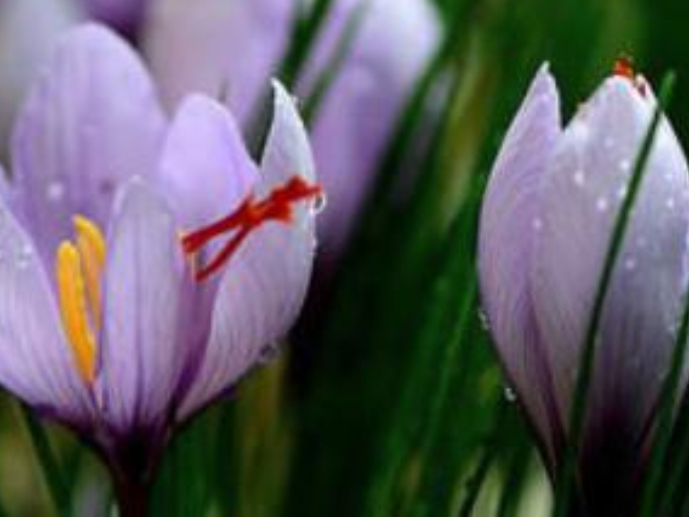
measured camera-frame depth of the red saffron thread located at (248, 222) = 43 centimetres
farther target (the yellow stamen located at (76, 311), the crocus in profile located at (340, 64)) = the crocus in profile
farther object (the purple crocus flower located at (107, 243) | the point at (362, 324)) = the point at (362, 324)
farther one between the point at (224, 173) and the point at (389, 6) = the point at (389, 6)
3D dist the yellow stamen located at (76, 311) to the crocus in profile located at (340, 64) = 9 centimetres
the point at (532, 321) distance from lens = 43 centimetres
